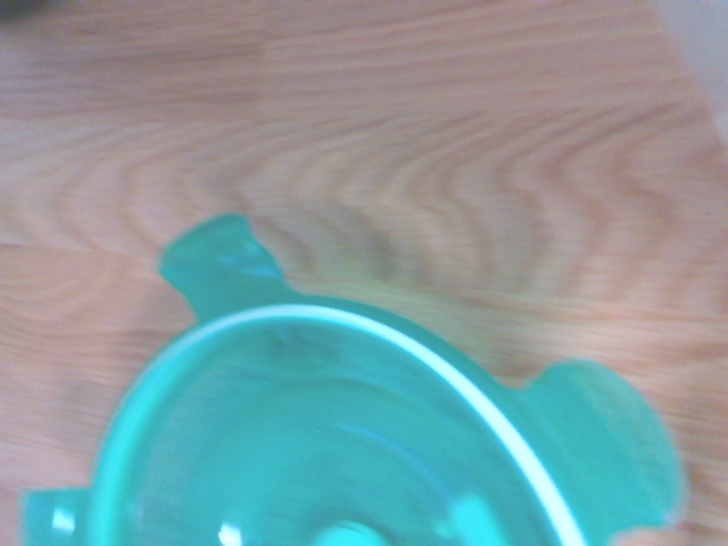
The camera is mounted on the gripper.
Please report the distance between the lens and the spot at [590, 193]. In cm, please. A rough figure will do. Tell me briefly.
=> Approximately 16 centimeters.
Looking at this photo, what's the depth of the spot at [568, 89] in cm? A rough figure will do. Tell me briefly.
=> Approximately 17 centimeters.
Is the spot at [675, 431] more than 24 centimeters from where the picture was taken?
=> no
What's the length of the vector from the spot at [597, 322] to the spot at [512, 43] in cm? A rough figure will do. Tell me briefly.
=> Roughly 7 centimeters.
Tell me which of the spot at [396, 258] and the spot at [597, 322] is more distant from the lens. Tell me briefly.
=> The spot at [396, 258], I'd say.
The spot at [319, 140] — depth in cm? A rough figure will do. Tell me briefly.
=> It's 20 centimeters away.
What depth does the camera see the spot at [512, 43] at in cm? A rough figure will do. Tell me briefly.
=> Approximately 18 centimeters.
